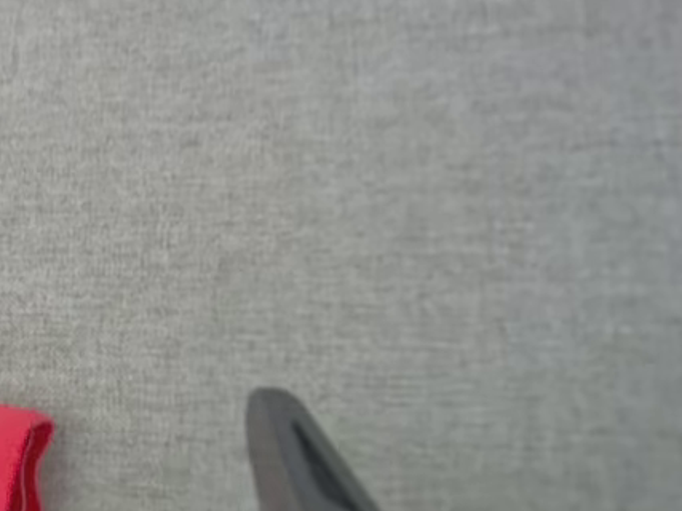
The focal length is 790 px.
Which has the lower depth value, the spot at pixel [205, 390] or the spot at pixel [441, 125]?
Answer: Pretty sure it's the spot at pixel [205, 390].
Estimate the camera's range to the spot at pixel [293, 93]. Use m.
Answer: Roughly 0.189 meters.
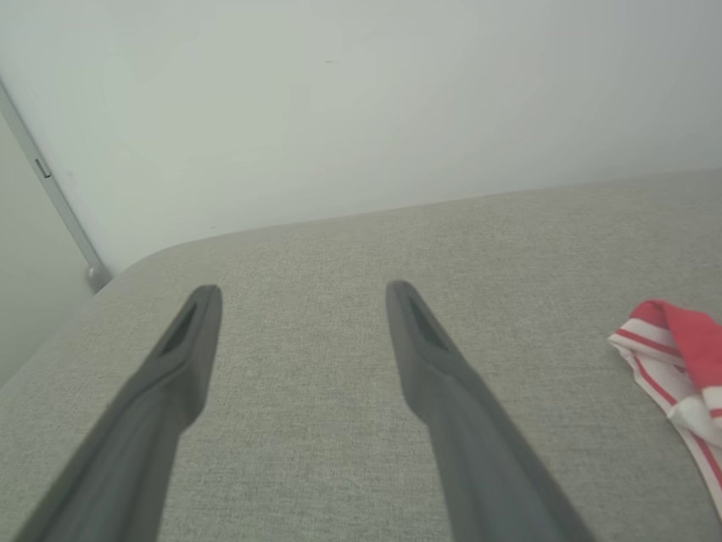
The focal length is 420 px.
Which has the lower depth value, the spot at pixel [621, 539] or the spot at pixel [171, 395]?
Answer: Pretty sure it's the spot at pixel [171, 395].
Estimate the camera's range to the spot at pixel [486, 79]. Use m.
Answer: Roughly 0.589 meters.
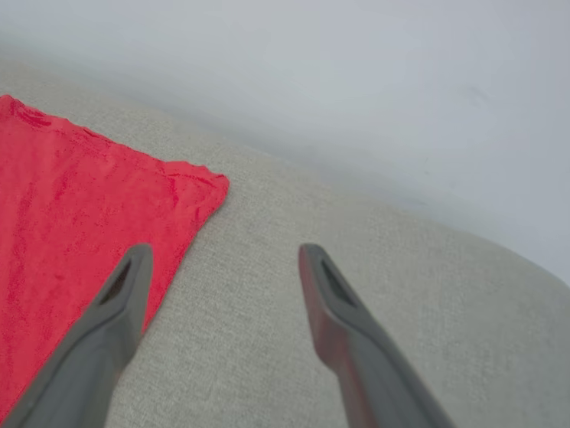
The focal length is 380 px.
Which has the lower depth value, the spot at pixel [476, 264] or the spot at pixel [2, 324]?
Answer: Pretty sure it's the spot at pixel [2, 324].
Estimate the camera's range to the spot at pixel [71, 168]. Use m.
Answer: Roughly 0.327 meters.
